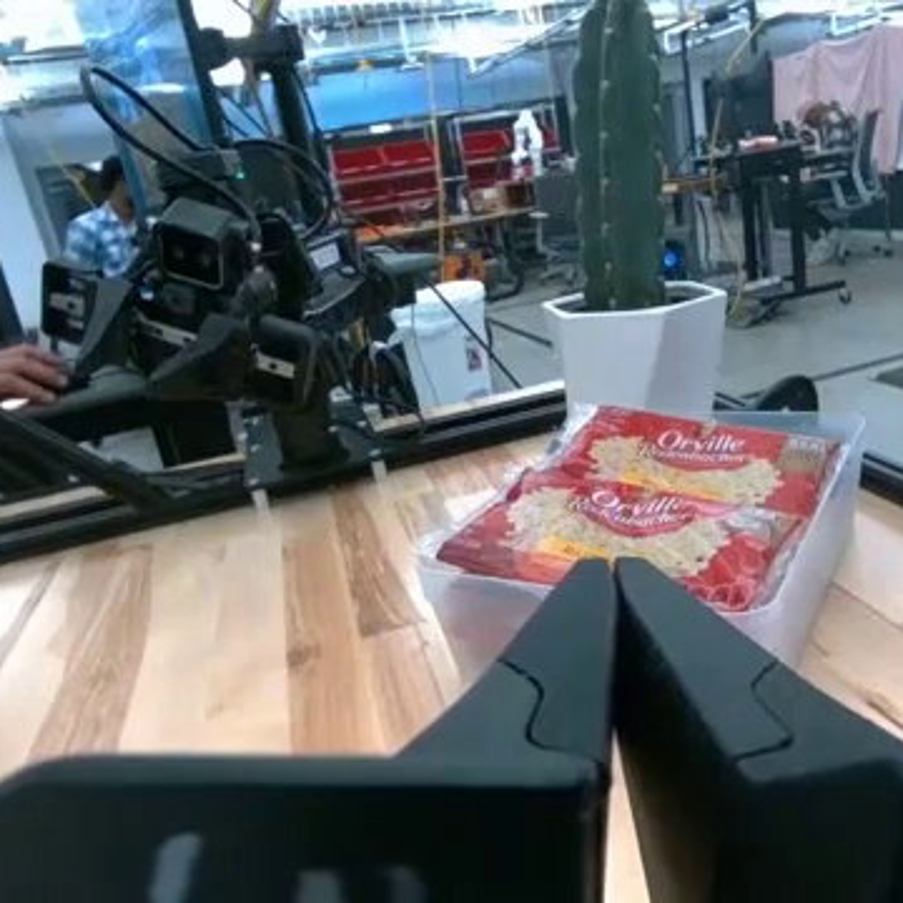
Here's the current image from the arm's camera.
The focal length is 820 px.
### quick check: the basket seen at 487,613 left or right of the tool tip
left

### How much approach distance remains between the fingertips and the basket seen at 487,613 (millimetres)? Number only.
252

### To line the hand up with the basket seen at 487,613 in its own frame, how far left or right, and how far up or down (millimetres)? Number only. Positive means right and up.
[-33, -155]

